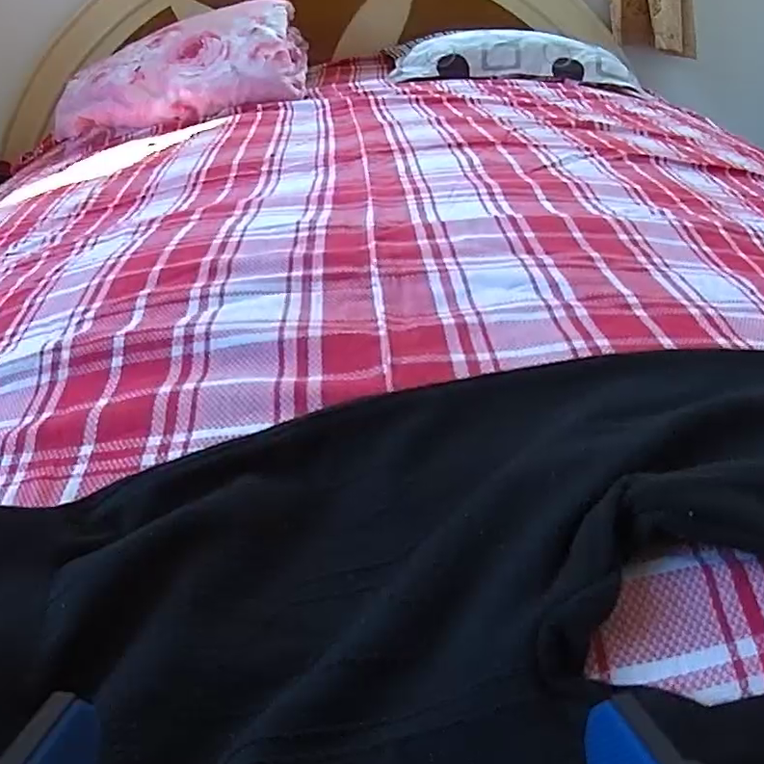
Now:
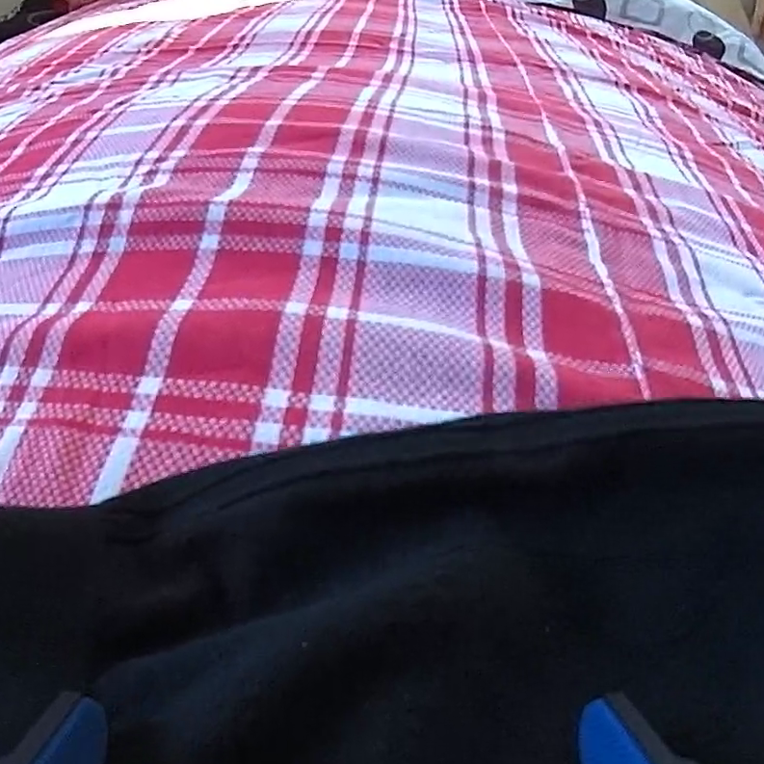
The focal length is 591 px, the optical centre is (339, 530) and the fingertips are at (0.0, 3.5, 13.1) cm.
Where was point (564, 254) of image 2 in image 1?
[354, 307]
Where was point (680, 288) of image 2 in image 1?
[447, 302]
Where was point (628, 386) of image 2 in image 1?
[376, 380]
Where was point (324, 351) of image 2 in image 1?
[180, 409]
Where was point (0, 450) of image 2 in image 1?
[5, 499]
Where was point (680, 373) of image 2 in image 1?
[424, 359]
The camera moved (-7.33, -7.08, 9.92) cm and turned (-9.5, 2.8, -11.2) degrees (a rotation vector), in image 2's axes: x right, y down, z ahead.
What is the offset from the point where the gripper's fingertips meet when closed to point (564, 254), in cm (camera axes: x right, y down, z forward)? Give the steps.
In image 1: (354, 307)
Lens distortion: too large to triangulate
Depth by eye ≈ 21.8 cm
Right of the camera ≈ 9.5 cm
Down from the camera ≈ -11.7 cm
From the fingertips = (right, down, depth) − fingertips = (9.5, -11.7, 21.8) − (0.0, 3.5, 13.1) = (9.5, -15.2, 8.7) cm
Would closing now pinch that exact spot? no
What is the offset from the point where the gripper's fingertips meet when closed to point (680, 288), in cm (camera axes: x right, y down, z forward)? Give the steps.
In image 1: (447, 302)
Lens distortion: too large to triangulate
Depth by eye ≈ 21.6 cm
Right of the camera ≈ 15.3 cm
Down from the camera ≈ -10.8 cm
From the fingertips = (right, down, depth) − fingertips = (15.3, -10.8, 21.6) − (0.0, 3.5, 13.1) = (15.3, -14.3, 8.5) cm
Would closing now pinch that exact spot? no
